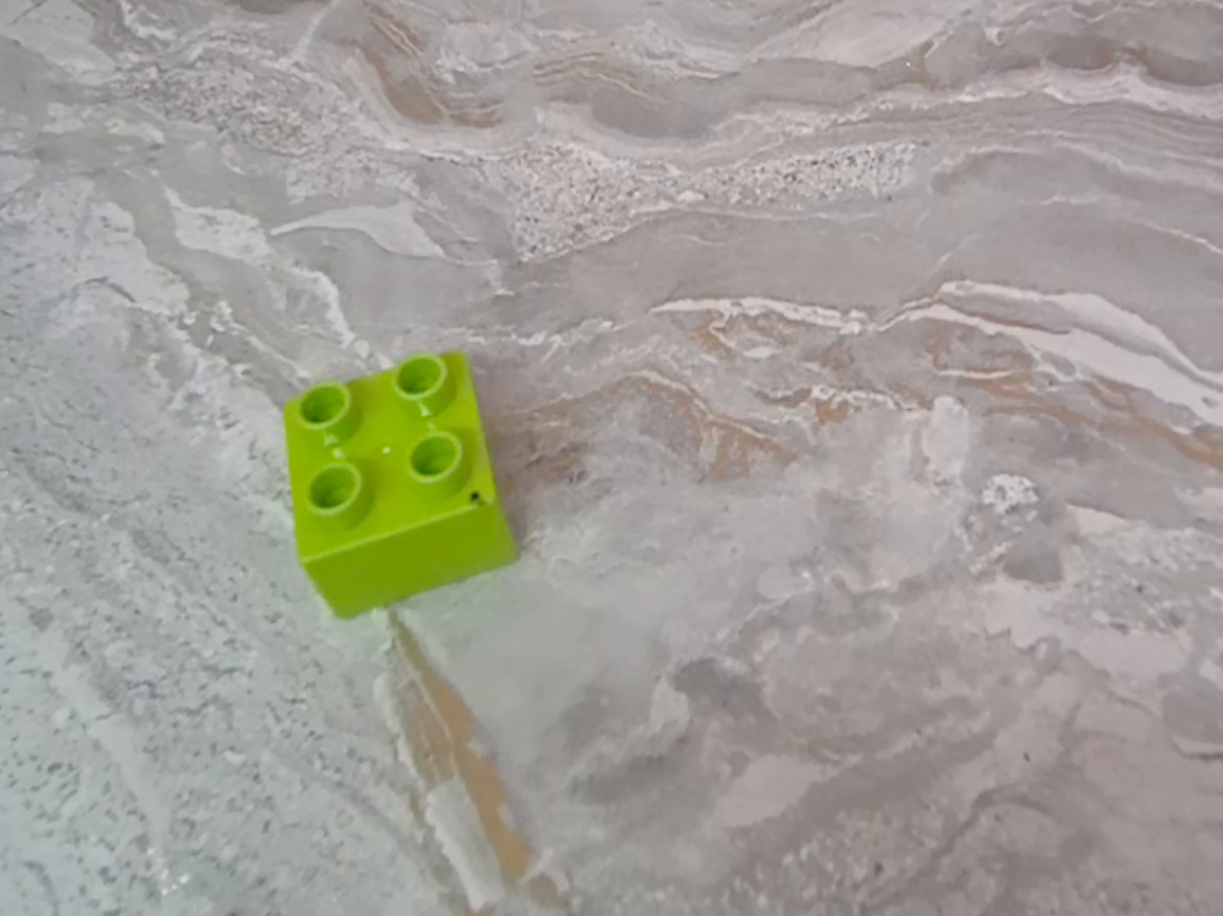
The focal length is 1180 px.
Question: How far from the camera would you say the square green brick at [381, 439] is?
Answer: 200 mm.

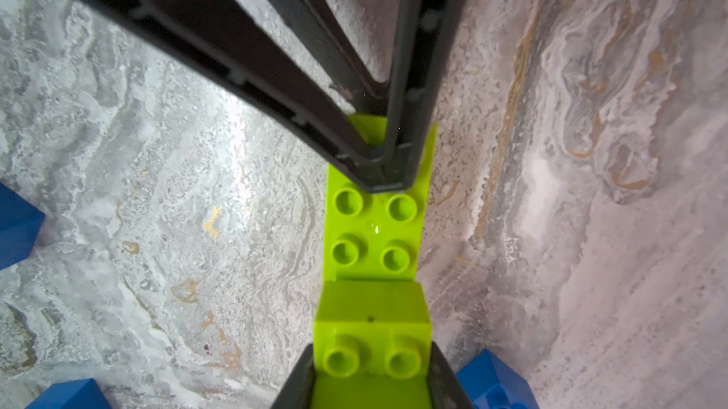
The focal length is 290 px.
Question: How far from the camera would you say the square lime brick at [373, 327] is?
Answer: 78 mm.

